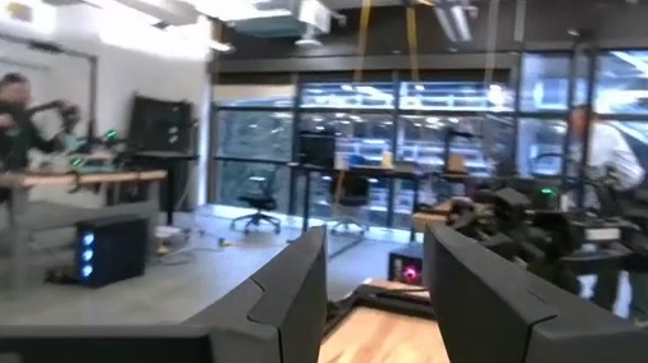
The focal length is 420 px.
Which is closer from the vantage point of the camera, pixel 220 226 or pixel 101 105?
pixel 101 105

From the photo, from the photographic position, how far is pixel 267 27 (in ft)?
17.37

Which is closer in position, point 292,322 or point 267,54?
point 292,322

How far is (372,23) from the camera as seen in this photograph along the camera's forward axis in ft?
16.31

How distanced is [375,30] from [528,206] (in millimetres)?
4698

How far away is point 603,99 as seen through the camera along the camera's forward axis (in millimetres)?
4150

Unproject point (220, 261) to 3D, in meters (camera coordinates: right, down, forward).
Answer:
(-0.980, 0.762, 4.010)

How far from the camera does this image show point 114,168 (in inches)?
144.17

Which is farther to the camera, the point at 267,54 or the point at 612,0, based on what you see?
the point at 267,54

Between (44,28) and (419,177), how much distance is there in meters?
4.12

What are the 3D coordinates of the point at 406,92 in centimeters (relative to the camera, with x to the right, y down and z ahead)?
(97.1, -104.5, 482.2)

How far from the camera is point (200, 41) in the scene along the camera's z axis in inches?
219.96

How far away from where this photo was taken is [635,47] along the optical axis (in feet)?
13.02

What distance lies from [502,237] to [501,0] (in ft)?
14.97

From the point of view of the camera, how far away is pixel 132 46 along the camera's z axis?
4.91 metres

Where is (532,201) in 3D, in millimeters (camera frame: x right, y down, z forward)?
(358, 34, 703)

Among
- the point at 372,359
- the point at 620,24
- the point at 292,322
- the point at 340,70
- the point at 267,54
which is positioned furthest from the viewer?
the point at 267,54

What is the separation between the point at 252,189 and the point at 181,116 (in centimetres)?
143.7

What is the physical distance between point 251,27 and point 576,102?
3.93m

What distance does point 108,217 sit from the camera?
3.28m

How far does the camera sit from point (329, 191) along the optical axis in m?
5.26

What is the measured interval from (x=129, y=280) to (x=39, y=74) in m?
2.30

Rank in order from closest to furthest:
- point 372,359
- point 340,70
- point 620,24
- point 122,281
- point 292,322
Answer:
point 292,322 → point 372,359 → point 122,281 → point 620,24 → point 340,70
